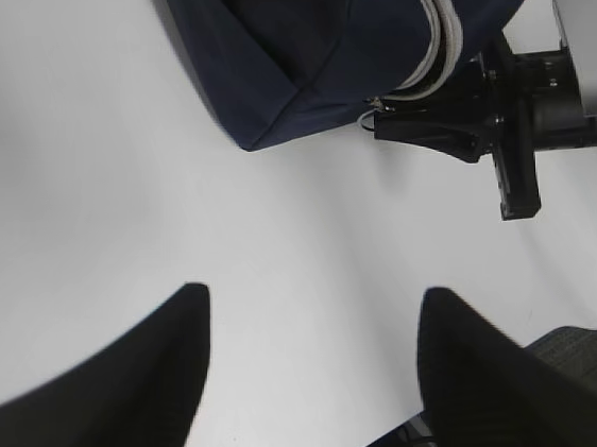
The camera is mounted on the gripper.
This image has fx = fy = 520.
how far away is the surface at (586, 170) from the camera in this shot ~0.492 m
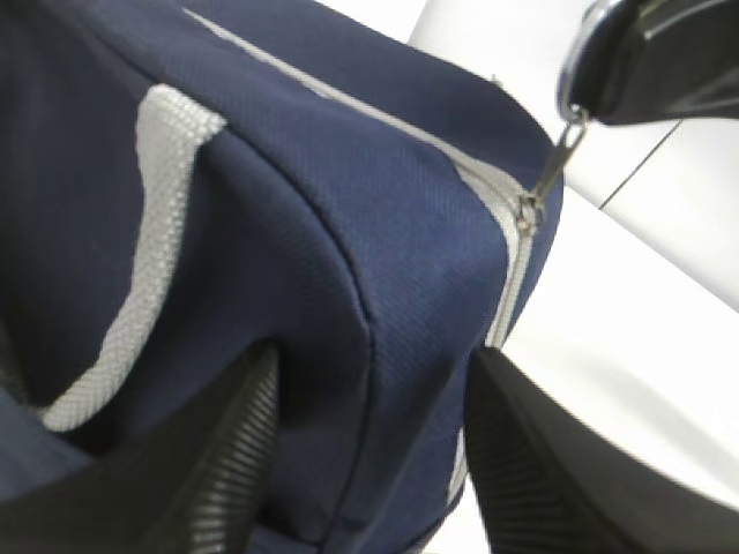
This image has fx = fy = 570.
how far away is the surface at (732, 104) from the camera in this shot ~0.128 m
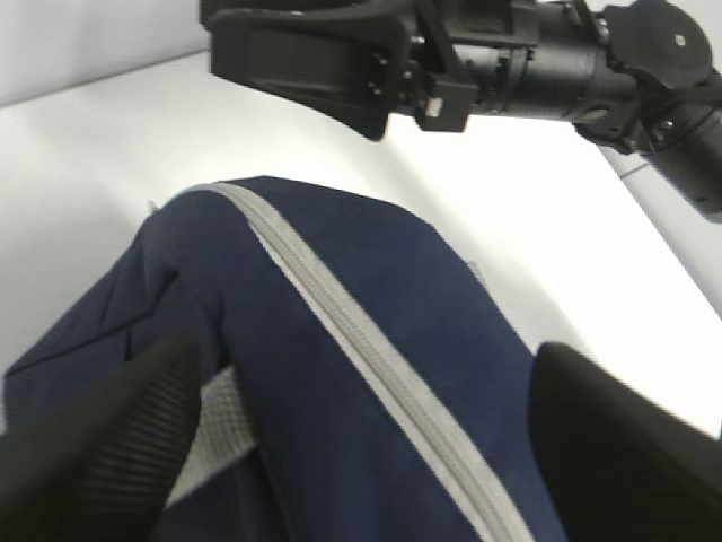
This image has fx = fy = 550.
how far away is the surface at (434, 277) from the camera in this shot ~0.164 m
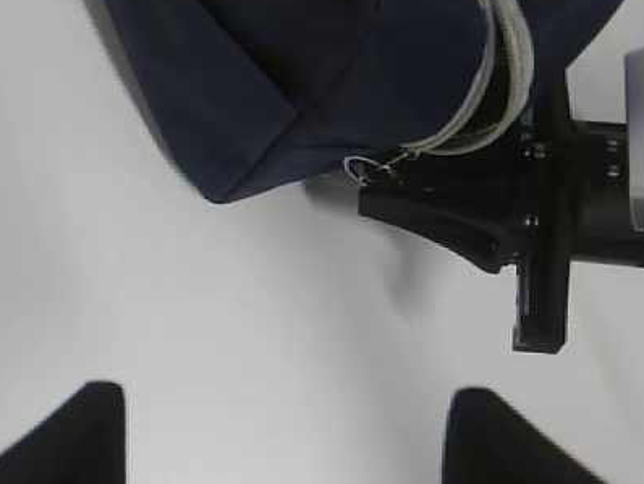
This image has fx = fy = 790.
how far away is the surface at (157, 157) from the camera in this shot ~0.394 m
